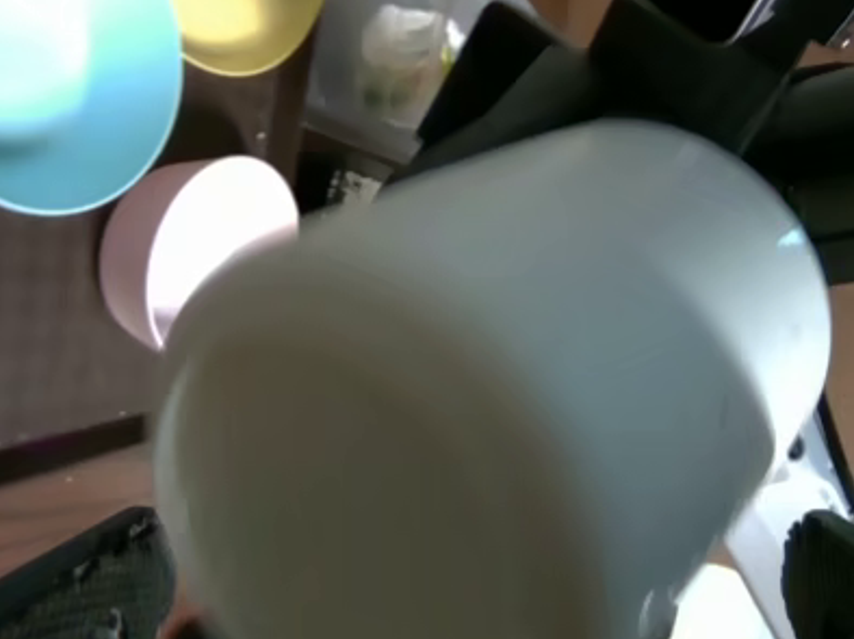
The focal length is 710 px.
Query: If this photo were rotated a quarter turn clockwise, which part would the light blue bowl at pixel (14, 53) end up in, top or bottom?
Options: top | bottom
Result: top
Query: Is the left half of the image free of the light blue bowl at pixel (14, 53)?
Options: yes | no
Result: no
